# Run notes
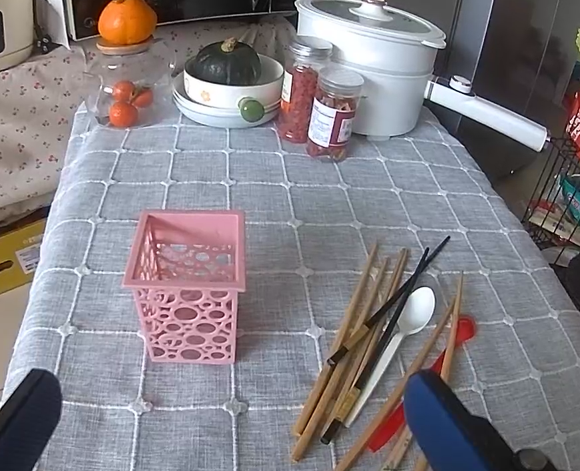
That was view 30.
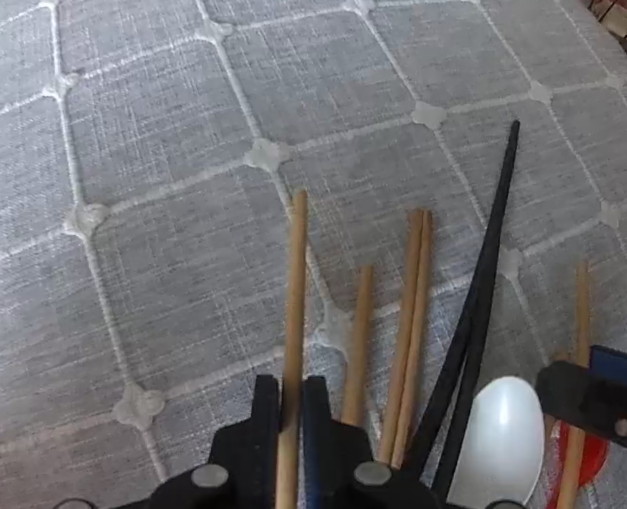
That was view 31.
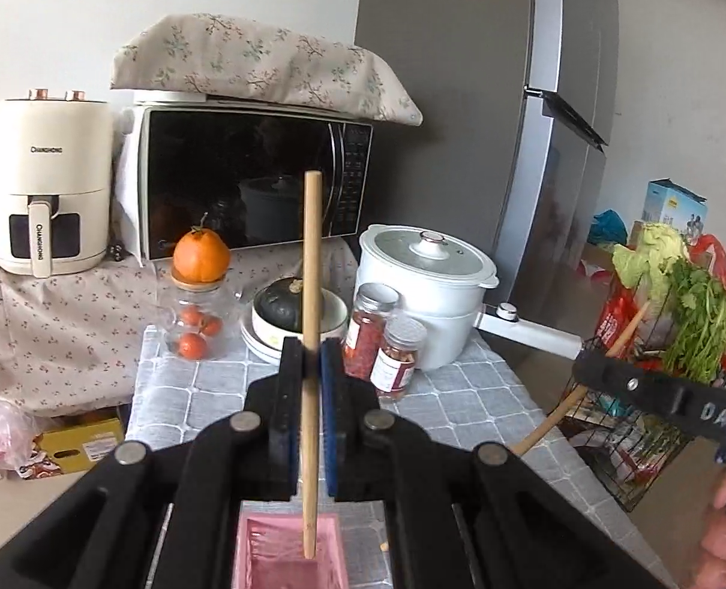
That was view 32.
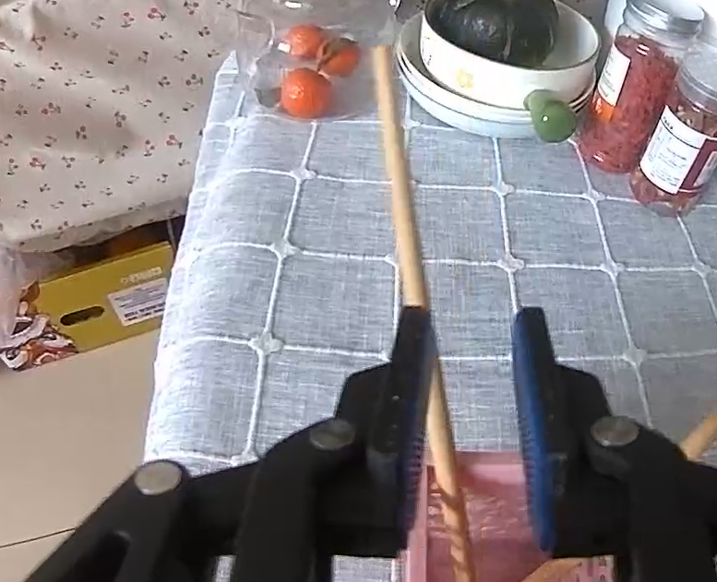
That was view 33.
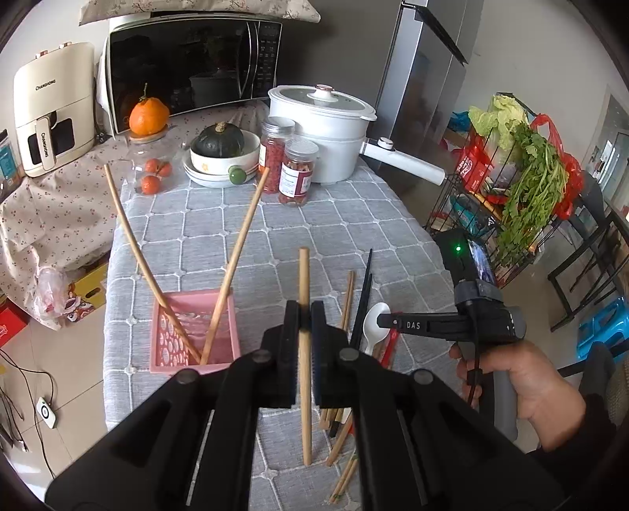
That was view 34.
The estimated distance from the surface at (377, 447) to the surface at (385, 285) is 34.5cm.
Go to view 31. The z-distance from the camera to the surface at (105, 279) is 14.1cm.
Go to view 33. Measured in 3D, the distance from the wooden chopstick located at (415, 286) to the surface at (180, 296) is 24.8cm.
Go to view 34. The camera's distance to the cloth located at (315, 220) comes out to 44.1cm.
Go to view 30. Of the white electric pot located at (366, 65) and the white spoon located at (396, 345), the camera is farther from the white electric pot.
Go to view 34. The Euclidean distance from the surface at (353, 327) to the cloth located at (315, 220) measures 21.1cm.
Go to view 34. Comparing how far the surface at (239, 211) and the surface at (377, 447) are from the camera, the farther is the surface at (239, 211).
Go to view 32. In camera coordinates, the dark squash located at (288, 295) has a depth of 54.5cm.
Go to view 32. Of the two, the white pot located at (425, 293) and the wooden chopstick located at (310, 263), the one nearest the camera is the wooden chopstick.
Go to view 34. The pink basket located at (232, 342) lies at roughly 17.3cm from the camera.
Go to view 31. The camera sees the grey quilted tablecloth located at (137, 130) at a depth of 15.9cm.
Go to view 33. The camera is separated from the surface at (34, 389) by 62.6cm.
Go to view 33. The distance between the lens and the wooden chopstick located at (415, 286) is 14.1cm.
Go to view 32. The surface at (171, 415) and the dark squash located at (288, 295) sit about 24.5cm from each other.
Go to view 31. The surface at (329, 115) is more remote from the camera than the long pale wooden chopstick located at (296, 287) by 3.4cm.
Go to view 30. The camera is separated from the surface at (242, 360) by 31.8cm.
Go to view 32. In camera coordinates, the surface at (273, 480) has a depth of 6.8cm.
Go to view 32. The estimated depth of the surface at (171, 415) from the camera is 40.4cm.
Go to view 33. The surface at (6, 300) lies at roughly 47.5cm from the camera.
